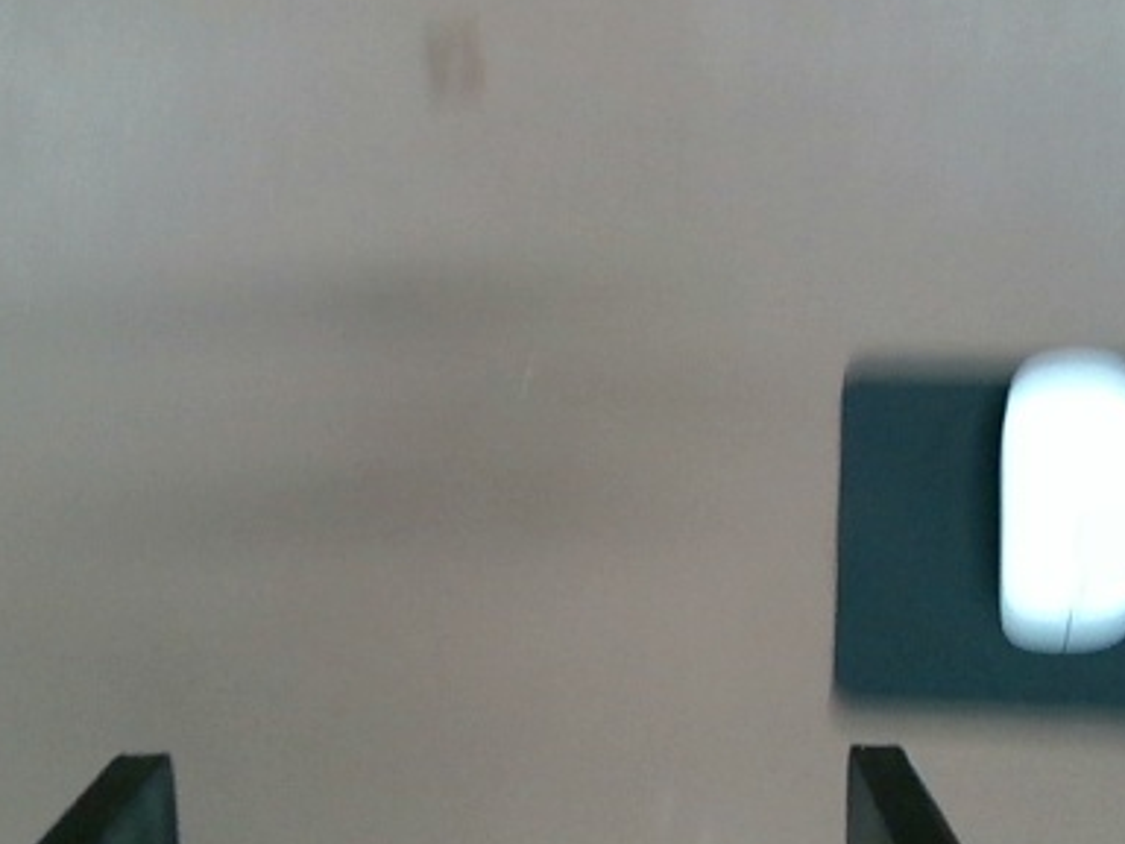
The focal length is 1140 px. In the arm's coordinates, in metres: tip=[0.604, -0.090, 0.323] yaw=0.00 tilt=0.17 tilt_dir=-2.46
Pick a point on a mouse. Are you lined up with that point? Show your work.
Mouse: at (1073, 496)
Going straight down, the gripper lands at: (667, 335)
Gap right in the image ≈ 0.166 m
Gap up in the image ≈ -0.061 m
Image right, in the arm's axes = (cos(yaw), sin(yaw)) = (cos(0.00), sin(0.00)) = (1.000, 0.000)
Image up, in the arm's axes = (-sin(yaw), cos(yaw)) = (0.000, 1.000)
Move = gap right × image right + gap up × image up = 0.166 × (1.000, 0.000) + (-0.061) × (0.000, 1.000) = (0.166, -0.061) m
Target = tip + move = (0.604, -0.090) + (0.166, -0.061) = (0.770, -0.151) m
Length of the move = √(0.166² + (-0.061)²) = 0.177 m
Lined up (within 0.02 m)? 0.177 ≥ 0.02, so no
